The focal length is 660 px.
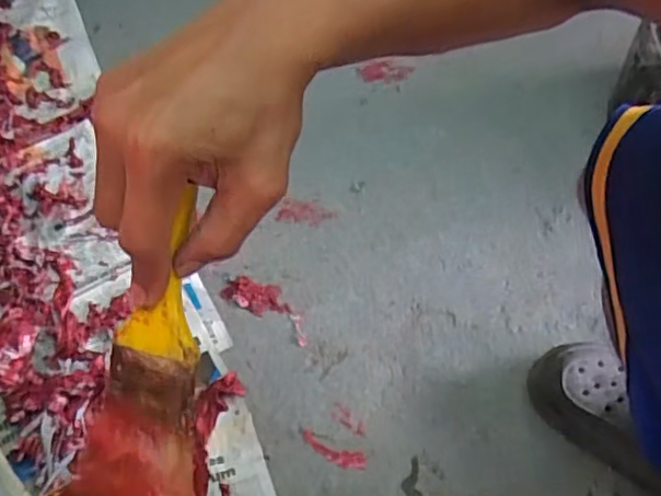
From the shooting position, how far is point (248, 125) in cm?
28.6

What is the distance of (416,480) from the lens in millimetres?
687

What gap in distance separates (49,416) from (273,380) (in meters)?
0.255

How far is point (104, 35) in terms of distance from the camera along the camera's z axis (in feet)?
3.626

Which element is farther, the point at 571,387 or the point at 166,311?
the point at 571,387

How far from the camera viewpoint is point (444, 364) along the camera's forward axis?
29.95 inches

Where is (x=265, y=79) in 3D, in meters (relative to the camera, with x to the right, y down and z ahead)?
(-0.029, -0.072, 0.291)

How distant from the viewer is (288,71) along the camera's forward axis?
297mm

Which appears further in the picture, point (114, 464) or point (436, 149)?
point (436, 149)

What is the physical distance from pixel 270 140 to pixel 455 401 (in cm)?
52.4

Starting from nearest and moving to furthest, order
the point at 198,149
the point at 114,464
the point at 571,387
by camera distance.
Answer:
the point at 198,149
the point at 114,464
the point at 571,387

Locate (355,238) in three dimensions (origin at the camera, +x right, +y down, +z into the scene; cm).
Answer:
(3.0, -1.0, 86.1)

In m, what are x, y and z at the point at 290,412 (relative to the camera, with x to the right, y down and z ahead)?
(-0.046, 0.186, 0.728)

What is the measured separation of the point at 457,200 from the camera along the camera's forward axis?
35.12 inches

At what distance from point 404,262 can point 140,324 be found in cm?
54.5

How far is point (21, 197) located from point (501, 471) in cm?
71.2

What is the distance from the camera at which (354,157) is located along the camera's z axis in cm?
89.7

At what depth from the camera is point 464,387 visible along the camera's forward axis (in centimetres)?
74.6

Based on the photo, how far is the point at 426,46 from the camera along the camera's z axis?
1.188 feet

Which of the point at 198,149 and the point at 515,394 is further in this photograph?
the point at 515,394

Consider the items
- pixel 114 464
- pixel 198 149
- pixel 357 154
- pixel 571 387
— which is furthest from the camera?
pixel 357 154

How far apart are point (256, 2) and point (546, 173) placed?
70.2cm

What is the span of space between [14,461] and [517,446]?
21.46 inches
